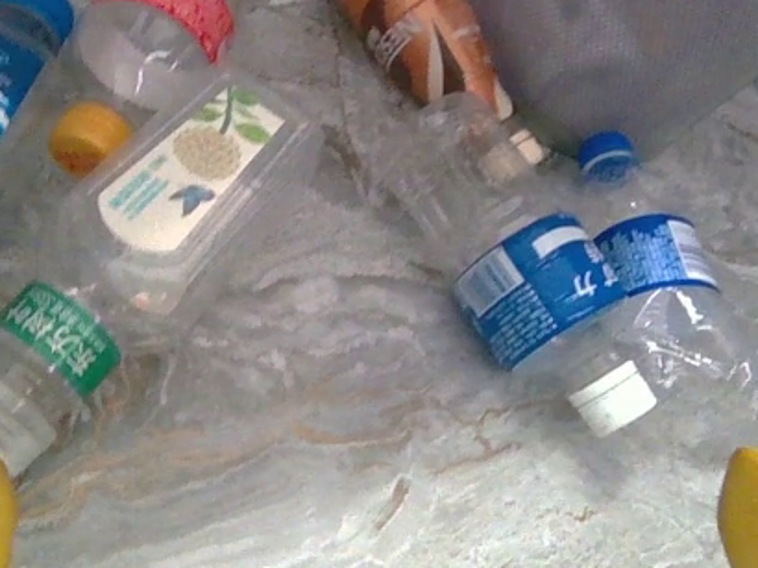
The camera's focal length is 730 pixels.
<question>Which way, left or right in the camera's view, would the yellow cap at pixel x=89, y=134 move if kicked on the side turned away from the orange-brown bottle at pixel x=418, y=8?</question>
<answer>right</answer>
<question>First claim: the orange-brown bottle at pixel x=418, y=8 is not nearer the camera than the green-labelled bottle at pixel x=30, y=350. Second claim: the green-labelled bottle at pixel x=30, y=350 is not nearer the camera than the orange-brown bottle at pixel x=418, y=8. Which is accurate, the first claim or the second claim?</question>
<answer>the first claim</answer>
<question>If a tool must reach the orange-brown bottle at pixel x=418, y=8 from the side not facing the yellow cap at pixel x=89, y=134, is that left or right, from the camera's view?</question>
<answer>right</answer>
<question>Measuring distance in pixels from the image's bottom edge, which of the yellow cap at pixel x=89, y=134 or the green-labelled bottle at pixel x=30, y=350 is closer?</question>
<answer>the green-labelled bottle</answer>
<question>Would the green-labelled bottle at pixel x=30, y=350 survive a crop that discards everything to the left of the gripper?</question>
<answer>no</answer>
